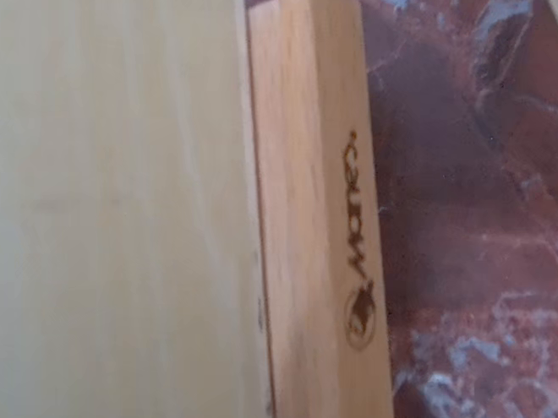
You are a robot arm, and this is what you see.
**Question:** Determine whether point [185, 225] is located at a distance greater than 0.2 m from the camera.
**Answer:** no

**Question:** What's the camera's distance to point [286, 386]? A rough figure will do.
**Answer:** 0.11 m

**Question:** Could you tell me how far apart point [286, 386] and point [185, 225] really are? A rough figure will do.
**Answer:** 0.03 m

